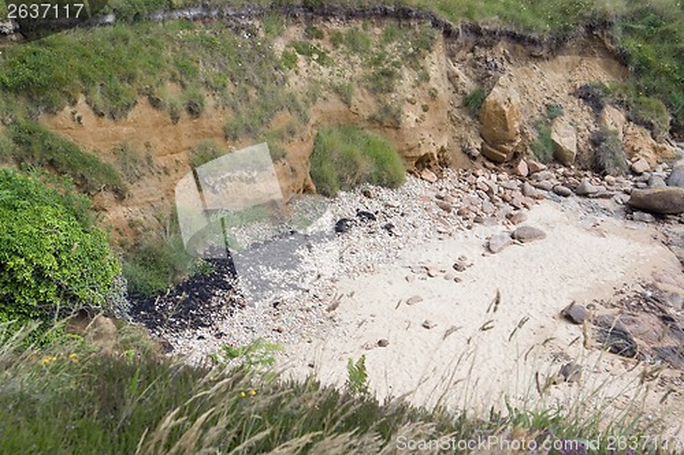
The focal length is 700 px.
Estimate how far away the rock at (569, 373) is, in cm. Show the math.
Edges: (558, 372), (581, 372)
Real size ≈ 31.7 cm
Apparent size = 581 − 558 = 23 px
Distance = focal length × real size / apparent size = 700 × 31.7 / 23 = 964.8 cm
